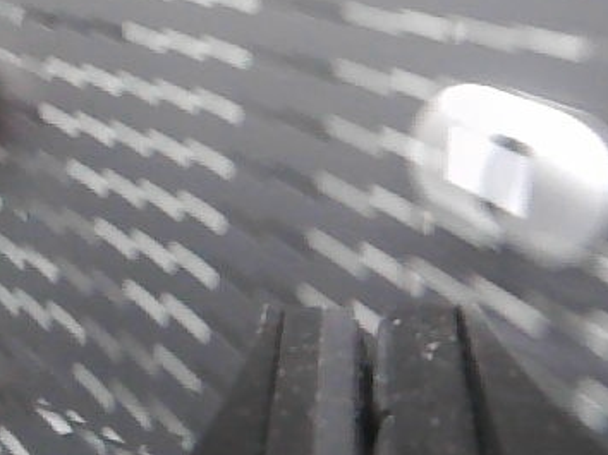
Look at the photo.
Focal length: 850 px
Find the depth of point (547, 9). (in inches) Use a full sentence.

Measured from the camera, point (547, 9) is 8.0 in away.

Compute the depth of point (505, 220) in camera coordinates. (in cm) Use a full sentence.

Relative to the camera, point (505, 220) sits at a depth of 21.2 cm.

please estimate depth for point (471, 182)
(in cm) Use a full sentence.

The z-distance from the camera to point (471, 182) is 21.5 cm.

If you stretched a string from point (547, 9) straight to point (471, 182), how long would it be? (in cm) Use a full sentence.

The distance from point (547, 9) to point (471, 182) is 4.7 cm.

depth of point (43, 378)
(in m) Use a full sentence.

Looking through the camera, point (43, 378) is about 0.307 m away.

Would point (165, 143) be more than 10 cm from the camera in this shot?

yes

